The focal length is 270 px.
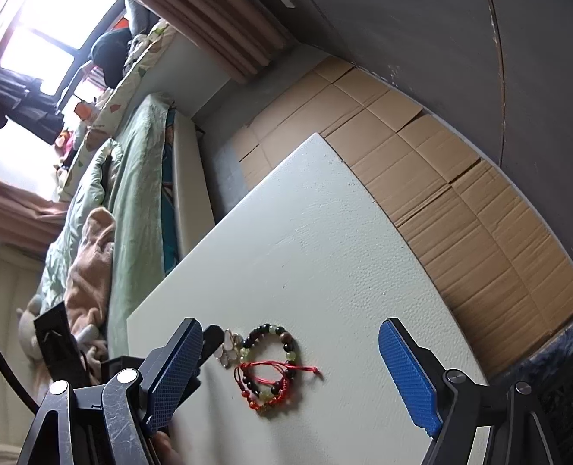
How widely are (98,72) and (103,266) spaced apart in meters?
2.14

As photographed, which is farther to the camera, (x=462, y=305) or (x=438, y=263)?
(x=438, y=263)

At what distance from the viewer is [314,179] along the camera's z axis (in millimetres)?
246

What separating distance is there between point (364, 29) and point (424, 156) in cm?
43.3

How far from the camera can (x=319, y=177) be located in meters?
0.24

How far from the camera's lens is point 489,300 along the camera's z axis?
43.0cm

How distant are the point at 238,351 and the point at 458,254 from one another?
0.52m

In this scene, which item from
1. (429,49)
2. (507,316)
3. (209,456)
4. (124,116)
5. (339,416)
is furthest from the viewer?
(124,116)

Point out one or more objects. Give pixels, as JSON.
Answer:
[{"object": "bead bracelet", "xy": [284, 343]}, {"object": "brooch", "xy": [228, 345]}]

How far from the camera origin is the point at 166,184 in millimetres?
850

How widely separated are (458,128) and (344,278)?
67.0cm

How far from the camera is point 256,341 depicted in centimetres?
22.3

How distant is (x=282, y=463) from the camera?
159mm

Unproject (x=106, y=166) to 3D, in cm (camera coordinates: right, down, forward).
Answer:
(-69.5, -26.7, 83.8)

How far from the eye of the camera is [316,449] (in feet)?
0.49

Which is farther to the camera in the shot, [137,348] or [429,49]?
[429,49]

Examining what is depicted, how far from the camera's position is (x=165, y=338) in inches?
12.22

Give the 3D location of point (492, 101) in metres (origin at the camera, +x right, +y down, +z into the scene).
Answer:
(0.408, -0.274, 0.365)
